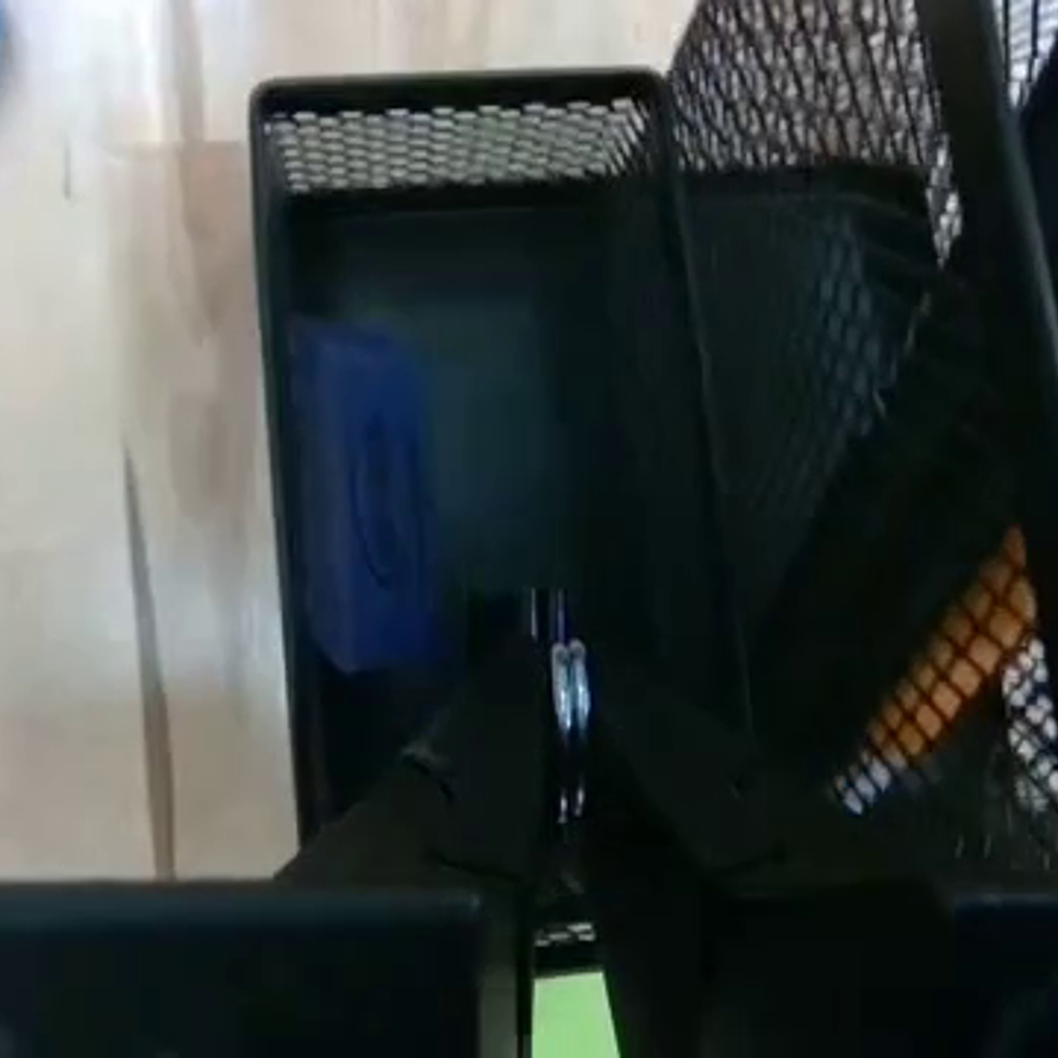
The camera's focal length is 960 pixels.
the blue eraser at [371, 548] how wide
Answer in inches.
0.7
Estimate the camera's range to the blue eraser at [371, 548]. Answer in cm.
13.2
